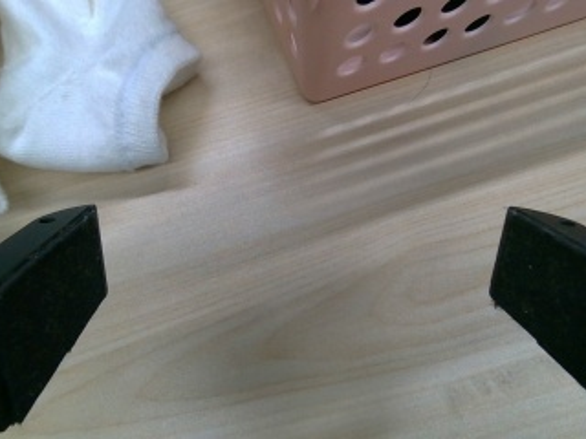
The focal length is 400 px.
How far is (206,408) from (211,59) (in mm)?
131

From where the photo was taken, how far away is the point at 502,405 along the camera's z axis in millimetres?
129

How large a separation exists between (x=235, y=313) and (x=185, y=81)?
87 mm

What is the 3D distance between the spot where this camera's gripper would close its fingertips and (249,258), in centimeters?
3.6

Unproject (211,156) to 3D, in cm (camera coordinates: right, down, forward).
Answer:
(-3.1, -2.4, 15.0)

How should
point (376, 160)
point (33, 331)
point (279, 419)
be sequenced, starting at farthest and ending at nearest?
point (376, 160) → point (279, 419) → point (33, 331)

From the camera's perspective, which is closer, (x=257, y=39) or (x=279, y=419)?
(x=279, y=419)

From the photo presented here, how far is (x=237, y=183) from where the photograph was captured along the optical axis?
14.7cm

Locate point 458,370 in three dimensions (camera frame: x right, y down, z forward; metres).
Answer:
(0.054, 0.049, 0.132)

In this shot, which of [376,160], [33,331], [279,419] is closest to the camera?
[33,331]

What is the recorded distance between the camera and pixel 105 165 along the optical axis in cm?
13.4

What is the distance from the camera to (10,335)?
0.195 ft

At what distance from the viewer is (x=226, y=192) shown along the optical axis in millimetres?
146

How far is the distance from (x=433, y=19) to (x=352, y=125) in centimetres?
4.3

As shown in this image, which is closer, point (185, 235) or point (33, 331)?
point (33, 331)

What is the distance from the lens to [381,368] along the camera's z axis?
13.2 centimetres

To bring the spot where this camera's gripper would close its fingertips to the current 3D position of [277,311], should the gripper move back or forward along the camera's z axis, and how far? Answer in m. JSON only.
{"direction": "forward", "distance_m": 0.024}

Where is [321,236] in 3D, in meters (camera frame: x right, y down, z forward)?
(0.010, 0.006, 0.142)

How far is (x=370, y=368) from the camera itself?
0.132 meters

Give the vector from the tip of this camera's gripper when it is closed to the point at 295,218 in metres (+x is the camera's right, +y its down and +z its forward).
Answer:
(-0.003, -0.002, 0.032)

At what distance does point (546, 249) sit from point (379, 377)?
0.073m

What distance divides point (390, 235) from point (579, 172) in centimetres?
7.3

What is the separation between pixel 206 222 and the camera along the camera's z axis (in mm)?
143

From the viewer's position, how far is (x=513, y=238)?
0.279 feet

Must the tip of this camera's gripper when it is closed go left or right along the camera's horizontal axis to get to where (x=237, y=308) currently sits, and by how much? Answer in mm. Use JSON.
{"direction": "left", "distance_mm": 23}

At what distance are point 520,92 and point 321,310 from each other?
113 millimetres

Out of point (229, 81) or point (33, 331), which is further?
point (229, 81)
